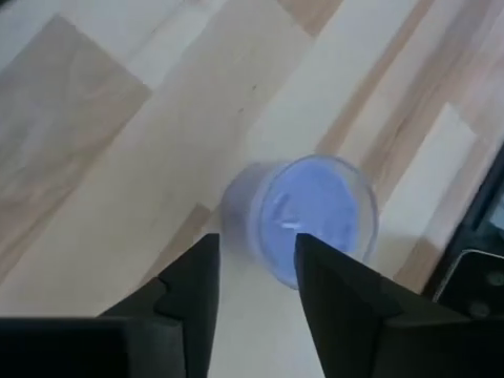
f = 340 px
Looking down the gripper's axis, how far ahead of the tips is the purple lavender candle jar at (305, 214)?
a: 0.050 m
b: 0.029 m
b
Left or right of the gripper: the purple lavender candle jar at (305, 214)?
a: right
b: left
a
